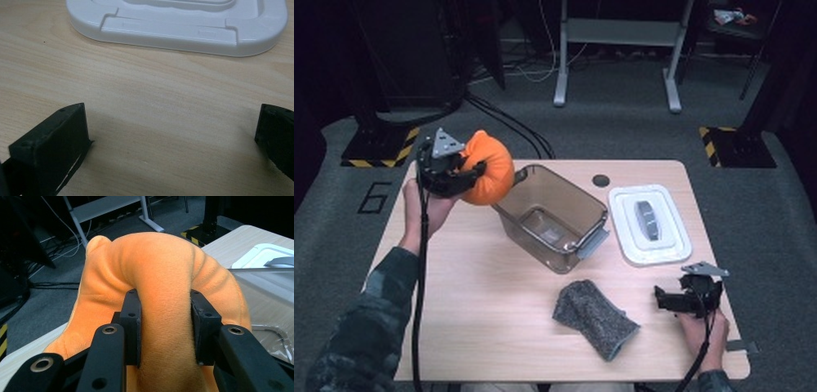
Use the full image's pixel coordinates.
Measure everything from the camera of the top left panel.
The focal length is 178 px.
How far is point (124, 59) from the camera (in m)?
0.125
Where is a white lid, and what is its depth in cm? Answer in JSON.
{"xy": [179, 25], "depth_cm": 12.5}
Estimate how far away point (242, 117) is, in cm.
10.5
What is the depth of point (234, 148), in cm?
9.7
